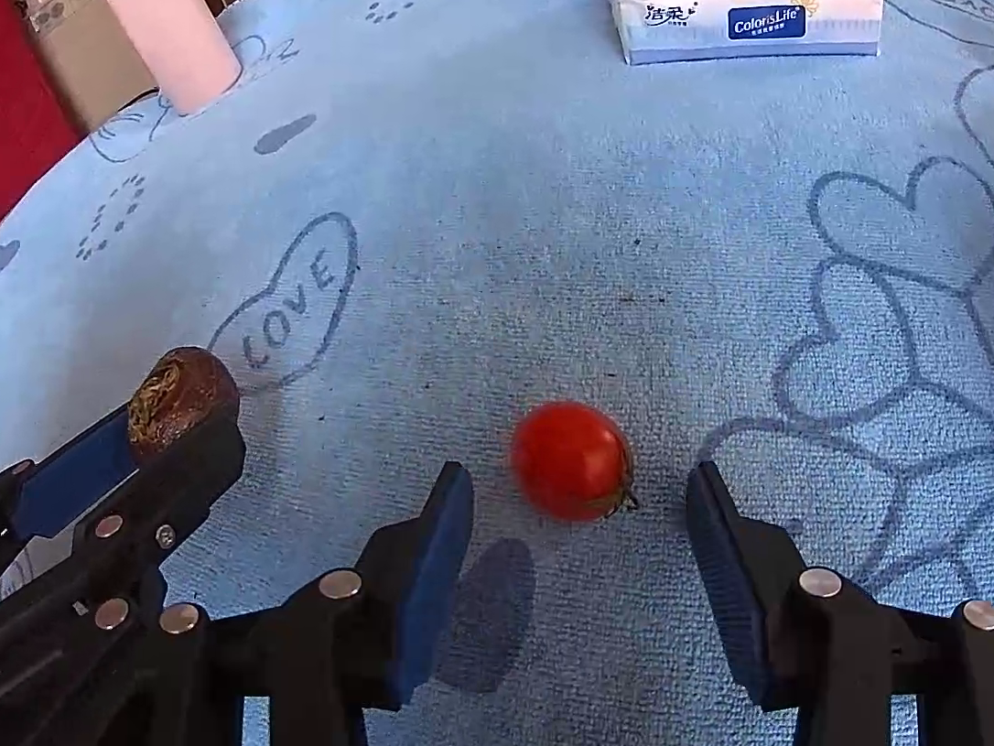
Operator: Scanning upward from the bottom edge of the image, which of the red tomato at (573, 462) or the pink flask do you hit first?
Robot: the red tomato
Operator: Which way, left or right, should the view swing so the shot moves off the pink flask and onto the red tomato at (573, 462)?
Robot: right
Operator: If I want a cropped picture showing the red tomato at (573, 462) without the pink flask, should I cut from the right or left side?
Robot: left
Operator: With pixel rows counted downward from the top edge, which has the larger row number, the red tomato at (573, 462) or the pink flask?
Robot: the red tomato
